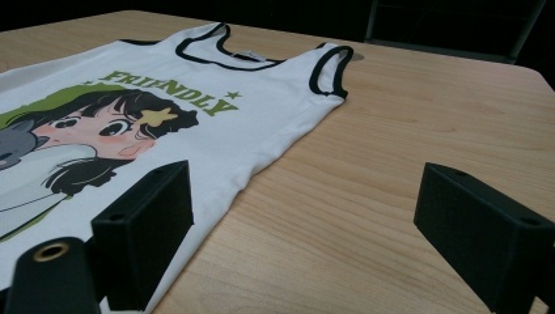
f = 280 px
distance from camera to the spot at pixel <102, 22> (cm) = 55.9
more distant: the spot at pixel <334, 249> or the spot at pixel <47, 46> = spot at pixel <47, 46>
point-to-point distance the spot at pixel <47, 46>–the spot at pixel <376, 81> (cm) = 47.8
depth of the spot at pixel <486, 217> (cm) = 7.1
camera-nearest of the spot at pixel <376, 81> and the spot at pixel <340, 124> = spot at pixel <340, 124>
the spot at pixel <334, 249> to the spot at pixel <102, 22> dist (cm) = 63.9
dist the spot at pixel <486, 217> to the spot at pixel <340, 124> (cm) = 18.9
